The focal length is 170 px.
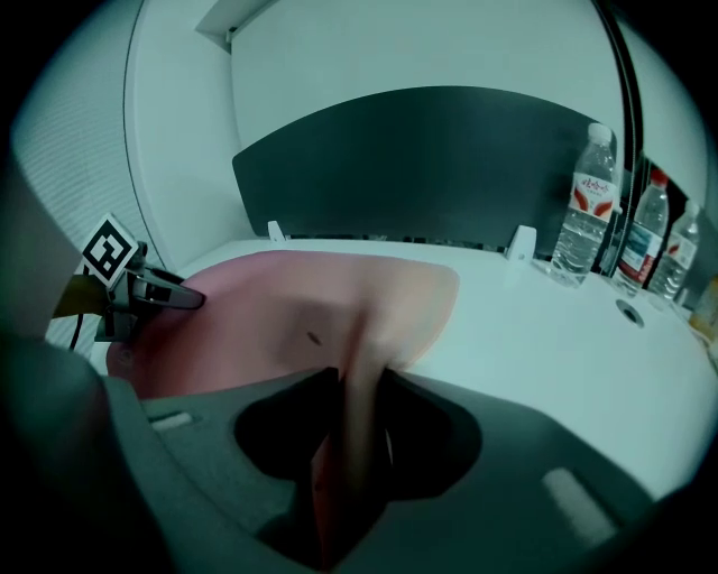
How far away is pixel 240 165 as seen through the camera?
327 millimetres

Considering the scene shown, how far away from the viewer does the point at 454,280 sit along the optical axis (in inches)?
7.39

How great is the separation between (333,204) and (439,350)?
308mm

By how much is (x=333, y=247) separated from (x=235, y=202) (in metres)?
0.590

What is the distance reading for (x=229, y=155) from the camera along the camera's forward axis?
0.476 meters

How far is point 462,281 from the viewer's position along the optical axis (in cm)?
19.6

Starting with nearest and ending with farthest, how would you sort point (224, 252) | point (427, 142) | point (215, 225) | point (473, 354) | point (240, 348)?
point (473, 354), point (240, 348), point (427, 142), point (224, 252), point (215, 225)

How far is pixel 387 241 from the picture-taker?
0.326 metres

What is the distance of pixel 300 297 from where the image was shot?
0.180 m

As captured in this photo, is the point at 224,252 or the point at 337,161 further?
the point at 224,252

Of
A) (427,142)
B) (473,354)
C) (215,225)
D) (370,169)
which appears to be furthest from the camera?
(215,225)

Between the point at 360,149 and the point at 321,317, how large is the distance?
0.881 feet

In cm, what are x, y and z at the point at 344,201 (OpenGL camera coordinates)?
(-2.8, 16.5, -30.0)

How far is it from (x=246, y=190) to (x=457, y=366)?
562mm

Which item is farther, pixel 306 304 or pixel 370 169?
pixel 370 169

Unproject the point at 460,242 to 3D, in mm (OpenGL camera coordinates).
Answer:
(176, 79, -266)

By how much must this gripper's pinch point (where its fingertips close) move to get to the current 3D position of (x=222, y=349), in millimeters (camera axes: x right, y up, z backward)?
(-135, -10, -34)

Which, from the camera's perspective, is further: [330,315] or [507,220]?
[507,220]

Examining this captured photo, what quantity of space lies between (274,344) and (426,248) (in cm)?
27.5

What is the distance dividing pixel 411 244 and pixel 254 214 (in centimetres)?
42.9

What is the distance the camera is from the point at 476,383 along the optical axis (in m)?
0.098

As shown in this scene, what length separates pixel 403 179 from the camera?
0.787 ft

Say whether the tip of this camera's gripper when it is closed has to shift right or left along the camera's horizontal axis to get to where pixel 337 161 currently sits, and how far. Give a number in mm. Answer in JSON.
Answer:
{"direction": "left", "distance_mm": 33}

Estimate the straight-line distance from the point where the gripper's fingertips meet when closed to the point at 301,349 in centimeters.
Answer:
5.5

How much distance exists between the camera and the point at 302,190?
0.316 m

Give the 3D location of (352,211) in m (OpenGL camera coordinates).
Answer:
(-0.014, 0.147, -0.307)
